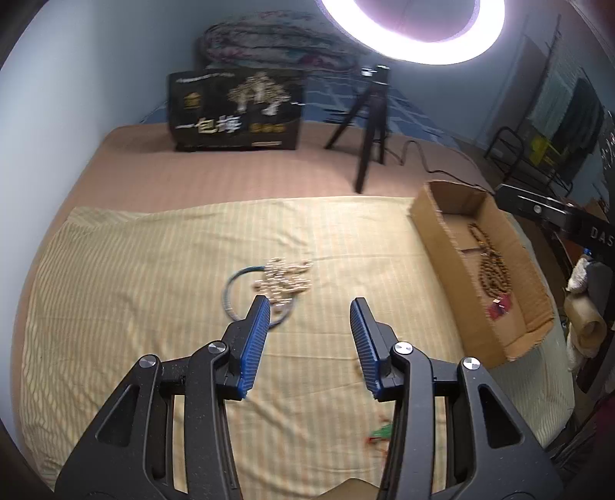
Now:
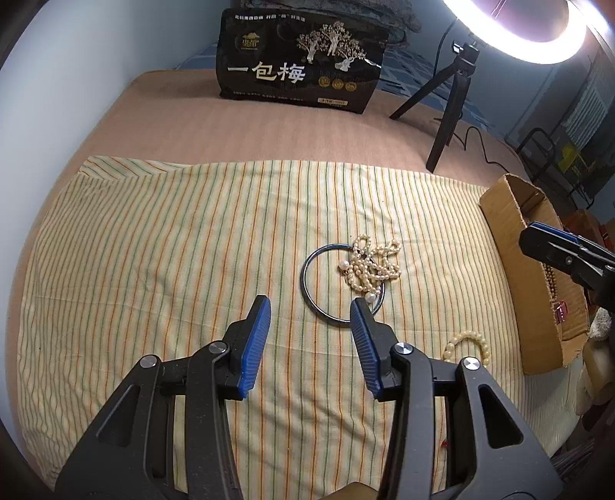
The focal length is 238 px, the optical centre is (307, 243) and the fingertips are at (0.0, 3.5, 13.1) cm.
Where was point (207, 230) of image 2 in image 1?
[159, 262]
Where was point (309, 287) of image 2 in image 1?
[230, 301]
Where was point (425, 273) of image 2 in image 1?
[336, 284]
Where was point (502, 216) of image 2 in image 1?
[426, 222]
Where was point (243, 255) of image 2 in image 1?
[183, 279]
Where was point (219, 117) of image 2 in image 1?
[173, 169]
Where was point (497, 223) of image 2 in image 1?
[424, 229]
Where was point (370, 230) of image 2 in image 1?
[284, 253]
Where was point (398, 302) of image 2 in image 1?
[306, 310]
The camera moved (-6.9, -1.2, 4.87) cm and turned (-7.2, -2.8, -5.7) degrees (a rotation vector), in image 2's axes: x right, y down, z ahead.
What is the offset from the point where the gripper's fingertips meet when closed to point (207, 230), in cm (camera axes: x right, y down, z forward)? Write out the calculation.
In image 1: (159, 262)
Lens distortion: too large to triangulate
Depth ≈ 18.0 cm
Right of the camera ≈ -8.1 cm
Down from the camera ≈ -1.0 cm
Offset = (right, down, depth) - fingertips = (-8.1, -1.0, 18.0) - (0.0, 3.5, 13.1) = (-8.1, -4.5, 4.9) cm
Would the fingertips close on that exact spot? no
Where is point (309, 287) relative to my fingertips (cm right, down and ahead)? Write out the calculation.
In image 1: (230, 301)
Lens distortion: too large to triangulate
Depth ≈ 17.4 cm
Right of the camera = (x - centre x) * depth / focal length = (309 - 307) * 17.4 / 238 = 0.1 cm
Down from the camera = (y - centre y) * depth / focal length = (287 - 243) * 17.4 / 238 = 3.2 cm
Offset = (right, down, depth) - fingertips = (0.1, 3.2, 17.4) - (0.0, 3.5, 13.1) = (0.1, -0.3, 4.3) cm
Would the fingertips close on that exact spot? no
